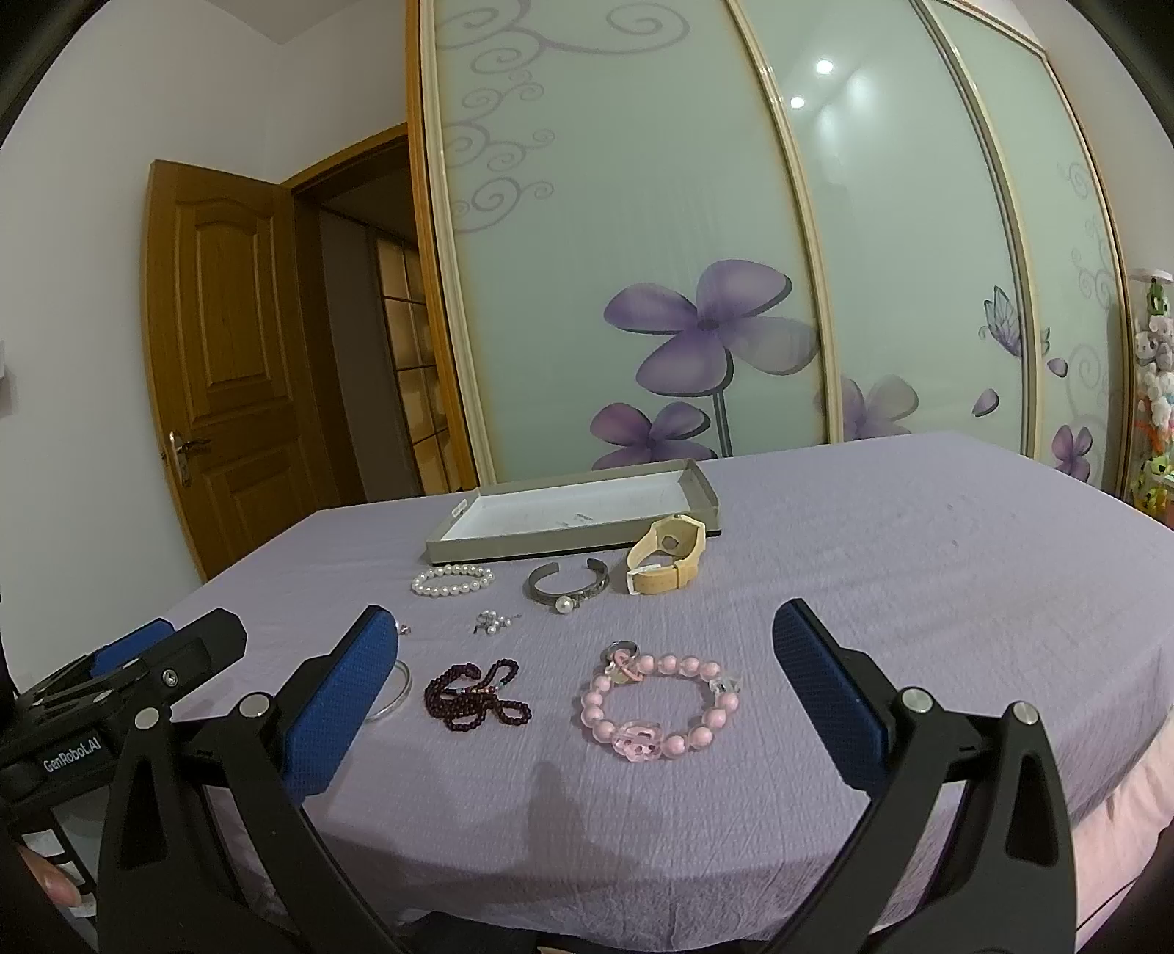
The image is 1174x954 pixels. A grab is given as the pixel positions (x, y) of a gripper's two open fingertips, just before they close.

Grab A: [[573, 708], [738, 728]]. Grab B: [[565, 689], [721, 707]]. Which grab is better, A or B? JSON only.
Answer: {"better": "A", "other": "finger_hits_object"}

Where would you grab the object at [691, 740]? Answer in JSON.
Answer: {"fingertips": [[566, 717], [734, 737]]}

